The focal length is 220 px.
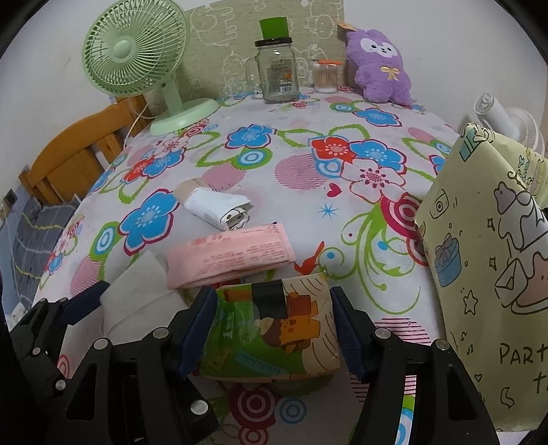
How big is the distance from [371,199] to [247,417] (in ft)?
0.637

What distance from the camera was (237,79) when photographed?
1.532 feet

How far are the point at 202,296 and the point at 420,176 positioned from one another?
0.238 metres

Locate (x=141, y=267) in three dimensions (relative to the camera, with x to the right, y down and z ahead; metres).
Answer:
(-0.109, 0.036, 0.150)

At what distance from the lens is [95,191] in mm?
290

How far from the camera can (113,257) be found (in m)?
0.178

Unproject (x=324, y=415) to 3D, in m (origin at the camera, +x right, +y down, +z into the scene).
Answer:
(0.029, 0.105, 0.081)

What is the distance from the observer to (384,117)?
0.309 meters

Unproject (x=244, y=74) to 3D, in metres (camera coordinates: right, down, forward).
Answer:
(-0.073, -0.382, 0.459)

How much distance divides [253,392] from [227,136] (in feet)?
1.049

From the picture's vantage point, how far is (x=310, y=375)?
0.081 m

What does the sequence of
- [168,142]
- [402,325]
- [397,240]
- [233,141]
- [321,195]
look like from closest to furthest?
[402,325]
[397,240]
[321,195]
[233,141]
[168,142]

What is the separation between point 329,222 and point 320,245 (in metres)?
0.025

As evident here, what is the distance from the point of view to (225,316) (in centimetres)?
10.5

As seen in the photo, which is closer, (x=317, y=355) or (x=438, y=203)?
(x=317, y=355)

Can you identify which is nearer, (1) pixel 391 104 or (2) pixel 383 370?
(2) pixel 383 370

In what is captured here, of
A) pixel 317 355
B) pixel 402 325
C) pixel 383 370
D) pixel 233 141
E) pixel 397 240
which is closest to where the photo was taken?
pixel 383 370

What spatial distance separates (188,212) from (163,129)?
11.87 inches

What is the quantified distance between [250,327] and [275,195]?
0.129 metres

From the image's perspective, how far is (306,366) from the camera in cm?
8.1

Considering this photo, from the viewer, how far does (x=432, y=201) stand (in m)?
0.117

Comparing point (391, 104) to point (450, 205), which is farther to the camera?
point (391, 104)

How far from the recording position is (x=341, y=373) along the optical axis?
0.096 metres
